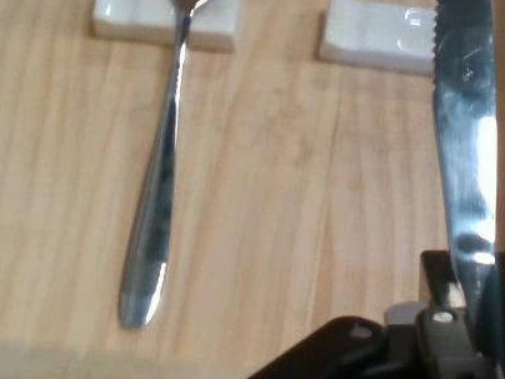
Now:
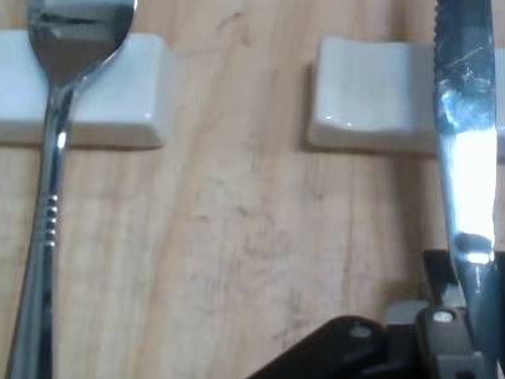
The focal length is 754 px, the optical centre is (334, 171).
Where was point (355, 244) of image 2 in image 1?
[341, 115]
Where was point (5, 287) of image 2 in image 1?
[145, 119]
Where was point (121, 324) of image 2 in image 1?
[209, 144]
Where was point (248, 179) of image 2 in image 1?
[283, 74]
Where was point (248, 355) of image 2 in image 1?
[277, 167]
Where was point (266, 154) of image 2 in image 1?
[294, 61]
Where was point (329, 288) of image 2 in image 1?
[325, 136]
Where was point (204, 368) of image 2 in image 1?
[253, 171]
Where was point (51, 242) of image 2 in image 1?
[176, 94]
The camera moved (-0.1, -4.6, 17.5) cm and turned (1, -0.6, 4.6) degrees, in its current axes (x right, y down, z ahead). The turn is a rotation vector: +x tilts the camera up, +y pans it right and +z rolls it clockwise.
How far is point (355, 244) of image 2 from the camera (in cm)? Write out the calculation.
Match in image 1: (341, 115)
Lens distortion: small
Corrected for the turn = (341, 115) rotated by (-1, 0.6, -4.6) degrees = (345, 127)
Disparity in y = 127 − 244 = -117 px
Pixels from centre = 127 − 171 = -44 px
Depth = (focal length × move down − pixels from centre × move ahead) ÷ disparity = (754 × (-4.6) − (-44) × 17.5) ÷ (-117) = (-3468.4 − (-770)) ÷ (-117) = -2698.4 ÷ (-117) = 23.1 cm
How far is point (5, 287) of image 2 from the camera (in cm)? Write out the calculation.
Match in image 1: (145, 119)
Lens distortion: small
Corrected for the turn = (145, 119) rotated by (-1, 0.6, -4.6) degrees = (151, 147)
Disparity in x = 151 − 5 = 146 px
Pixels from centre = 151 − 334 = -183 px
Depth = (focal length × move right − pixels from centre × move ahead) ÷ disparity = (754 × (-0.1) − (-183) × 17.5) ÷ 146 = (-75.4 − (-3202.5)) ÷ 146 = 3127.1 ÷ 146 = 21.4 cm
